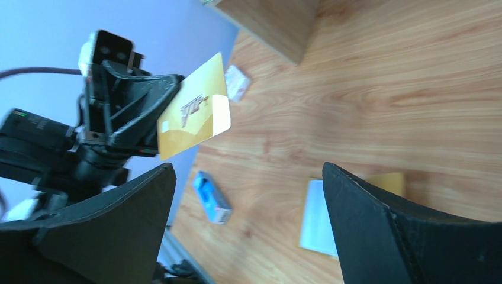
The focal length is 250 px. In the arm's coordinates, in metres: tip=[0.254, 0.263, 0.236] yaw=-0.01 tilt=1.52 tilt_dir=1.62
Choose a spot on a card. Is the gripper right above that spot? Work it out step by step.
Card: at (194, 119)
Spot straight below the gripper: (414, 234)
Gap right in the image ≈ -0.019 m
Gap up in the image ≈ 0.040 m
Image right, in the arm's axes = (cos(yaw), sin(yaw)) = (cos(-0.01), sin(-0.01)) = (1.000, -0.010)
Image up, in the arm's axes = (-sin(yaw), cos(yaw)) = (0.010, 1.000)
Move = gap right × image right + gap up × image up = -0.019 × (1.000, -0.010) + 0.040 × (0.010, 1.000) = (-0.019, 0.040) m
New position = tip + move = (0.254, 0.263) + (-0.019, 0.040) = (0.235, 0.303) m
Distance to move = √((-0.019)² + 0.040²) = 0.044 m
Lined up (within 0.02 m)? 0.044 ≥ 0.02, so no
